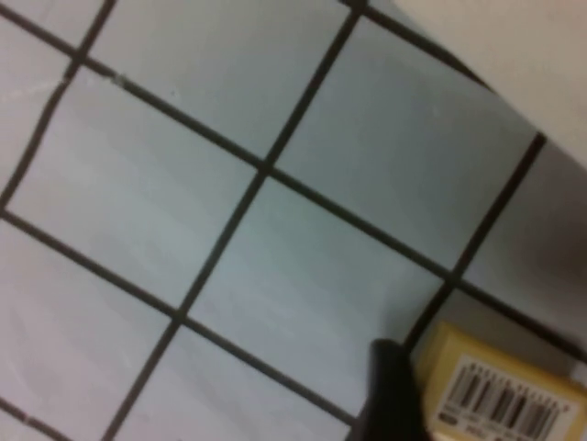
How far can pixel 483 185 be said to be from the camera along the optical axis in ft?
0.444

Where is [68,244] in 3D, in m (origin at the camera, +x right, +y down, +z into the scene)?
(-0.058, 0.003, 0.146)

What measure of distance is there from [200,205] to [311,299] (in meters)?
0.037

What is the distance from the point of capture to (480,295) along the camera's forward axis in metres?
0.136

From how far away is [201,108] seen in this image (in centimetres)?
14.1

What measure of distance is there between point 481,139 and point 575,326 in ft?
0.166

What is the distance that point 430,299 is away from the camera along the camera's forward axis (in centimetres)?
13.7

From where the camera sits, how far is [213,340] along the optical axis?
0.144m

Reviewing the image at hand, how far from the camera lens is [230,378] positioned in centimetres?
14.5

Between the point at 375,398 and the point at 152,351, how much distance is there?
74 mm

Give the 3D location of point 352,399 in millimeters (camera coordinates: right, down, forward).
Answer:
(16, 42, 143)

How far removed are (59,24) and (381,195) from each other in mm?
93

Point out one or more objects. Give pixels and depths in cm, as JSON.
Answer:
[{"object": "eraser", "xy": [500, 390], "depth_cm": 11.8}]

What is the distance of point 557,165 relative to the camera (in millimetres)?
133

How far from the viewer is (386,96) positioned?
138 mm
